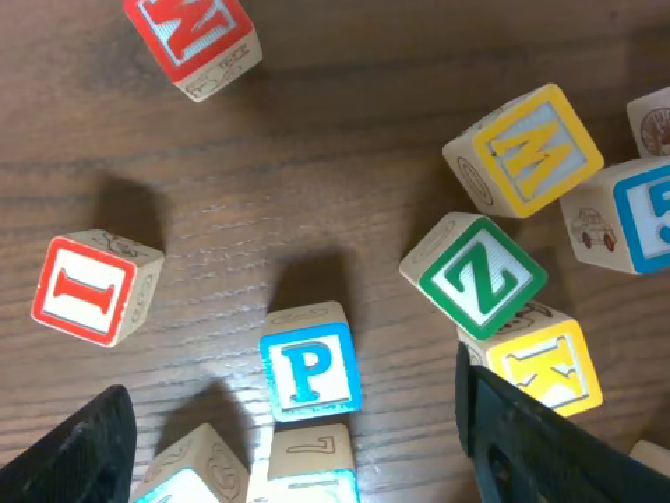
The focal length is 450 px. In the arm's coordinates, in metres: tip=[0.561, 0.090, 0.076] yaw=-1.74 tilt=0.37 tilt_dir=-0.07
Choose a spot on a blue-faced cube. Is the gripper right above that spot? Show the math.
Blue-faced cube: pixel (309, 356)
Where the gripper would land: (291, 350)
Error right in the picture ≈ 0.005 m
Error up in the picture ≈ -0.002 m
Picture right, in the arm's axes = (cos(yaw), sin(yaw)) = (cos(-1.74), sin(-1.74)) = (-0.168, -0.986)
Picture up, in the arm's axes = (-sin(yaw), cos(yaw)) = (0.986, -0.168)
Move = error right × picture right + error up × picture up = 0.005 × (-0.168, -0.986) + (-0.002) × (0.986, -0.168) = (-0.003, -0.005) m
New position = tip + move = (0.561, 0.090) + (-0.003, -0.005) = (0.558, 0.085) m
Length of the move = √((-0.003)² + (-0.005)²) = 0.006 m
Lined up (within 0.02 m)? 0.006 < 0.02, so yes
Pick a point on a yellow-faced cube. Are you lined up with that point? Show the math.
Yellow-faced cube: pixel (535, 354)
Where the gripper would land: (291, 350)
Error right in the picture ≈ 0.076 m
Error up in the picture ≈ 0.000 m
Picture right, in the arm's axes = (cos(yaw), sin(yaw)) = (cos(-1.74), sin(-1.74)) = (-0.168, -0.986)
Picture up, in the arm's axes = (-sin(yaw), cos(yaw)) = (0.986, -0.168)
Move = error right × picture right + error up × picture up = 0.076 × (-0.168, -0.986) + 0.000 × (0.986, -0.168) = (-0.013, -0.075) m
New position = tip + move = (0.561, 0.090) + (-0.013, -0.075) = (0.548, 0.015) m
Length of the move = √((-0.013)² + (-0.075)²) = 0.076 m
Lined up (within 0.02 m)? 0.076 ≥ 0.02, so no
